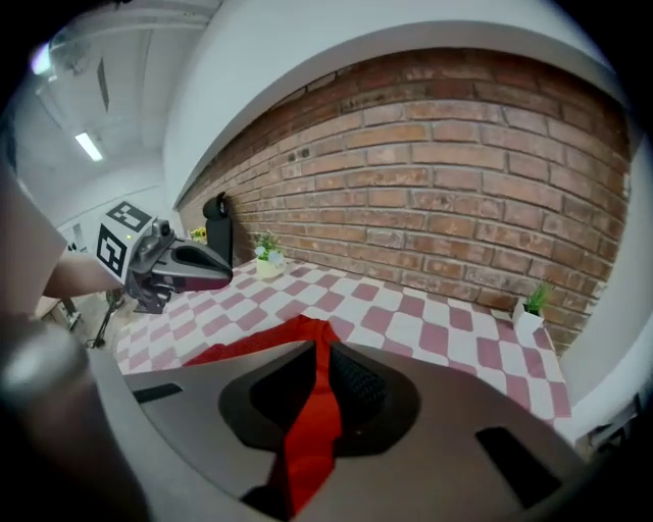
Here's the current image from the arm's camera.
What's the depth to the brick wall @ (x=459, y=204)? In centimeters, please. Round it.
28
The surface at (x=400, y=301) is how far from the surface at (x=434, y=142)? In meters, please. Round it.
0.42
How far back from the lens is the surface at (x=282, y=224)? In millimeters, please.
698
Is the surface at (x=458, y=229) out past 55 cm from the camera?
No.
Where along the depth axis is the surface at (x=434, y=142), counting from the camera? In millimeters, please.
259
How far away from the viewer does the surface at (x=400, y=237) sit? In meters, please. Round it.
0.41
